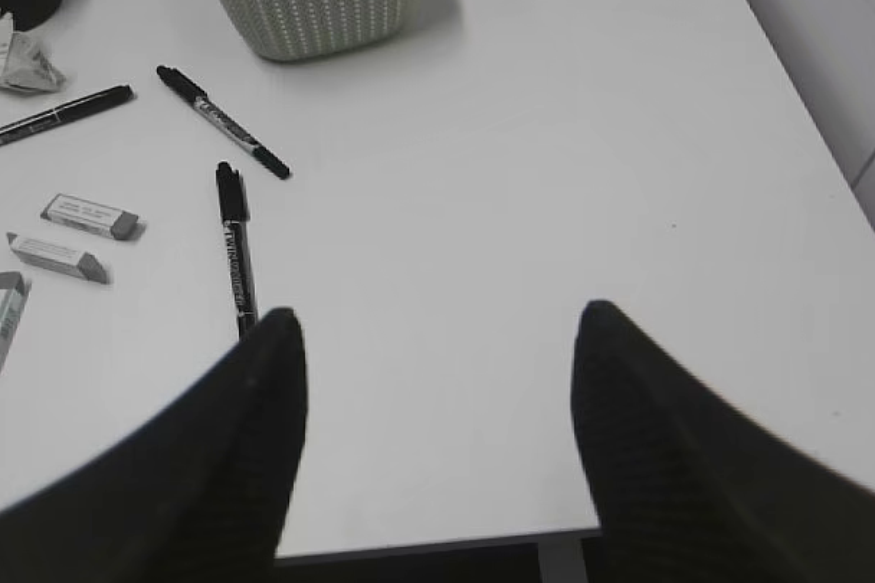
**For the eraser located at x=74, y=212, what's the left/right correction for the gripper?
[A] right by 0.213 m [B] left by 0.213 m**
B

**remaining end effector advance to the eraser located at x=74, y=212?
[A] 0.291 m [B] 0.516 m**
A

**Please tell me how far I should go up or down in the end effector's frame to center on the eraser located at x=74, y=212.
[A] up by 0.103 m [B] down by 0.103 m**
B

